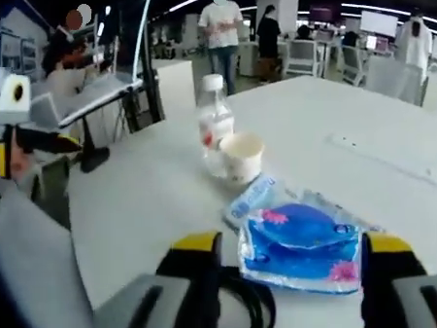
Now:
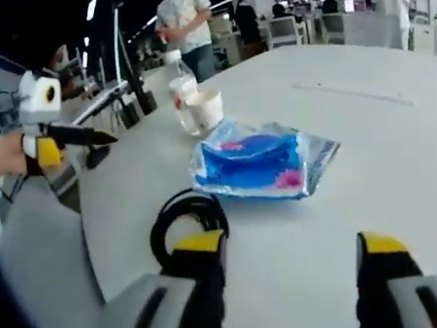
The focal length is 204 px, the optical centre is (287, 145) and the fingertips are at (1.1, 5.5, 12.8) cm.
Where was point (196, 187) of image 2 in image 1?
[244, 272]
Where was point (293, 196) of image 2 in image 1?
[347, 291]
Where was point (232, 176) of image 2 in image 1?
[284, 262]
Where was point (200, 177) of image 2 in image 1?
[248, 260]
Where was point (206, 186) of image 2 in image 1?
[256, 272]
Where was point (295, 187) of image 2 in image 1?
[349, 281]
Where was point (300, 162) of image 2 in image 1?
[355, 254]
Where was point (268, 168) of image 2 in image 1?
[322, 258]
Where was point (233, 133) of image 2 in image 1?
[270, 195]
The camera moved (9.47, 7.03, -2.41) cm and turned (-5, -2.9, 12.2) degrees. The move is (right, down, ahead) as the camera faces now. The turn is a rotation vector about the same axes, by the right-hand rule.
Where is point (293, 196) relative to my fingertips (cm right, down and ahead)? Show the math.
Match in image 1: (347, 291)
Lens distortion: too large to triangulate
Depth ≈ 19.7 cm
Right of the camera = (x − centre x) × depth / focal length = (293 − 287) × 19.7 / 204 = 0.6 cm
Down from the camera = (y − centre y) × depth / focal length = (196 − 145) × 19.7 / 204 = 4.9 cm
Offset = (right, down, depth) − fingertips = (0.6, 4.9, 19.7) − (1.1, 5.5, 12.8) = (-0.5, -0.6, 6.9) cm
Between the fingers? no
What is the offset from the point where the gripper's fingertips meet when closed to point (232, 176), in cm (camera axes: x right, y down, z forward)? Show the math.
Match in image 1: (284, 262)
Lens distortion: noticeable, but triangulation still works here
Corrected for the turn = (284, 262) rotated by (5, 2.9, -12.2) degrees = (316, 237)
Parallax in x = 316 − 232 = 84 px
Pixels from centre = 316 − 287 = 29 px
Depth = (focal length × move right − pixels from centre × move ahead) / parallax = (204 × 9.47 − 29 × (-2.41)) / 84 = (1931.88 − (-69.89)) / 84 = 2001.77 / 84 = 23.8 cm
Right of the camera ≈ -6.7 cm
Down from the camera ≈ 3.8 cm
Offset = (right, down, depth) − fingertips = (-6.7, 3.8, 23.8) − (1.1, 5.5, 12.8) = (-7.8, -1.7, 11.0) cm
Between the fingers? no
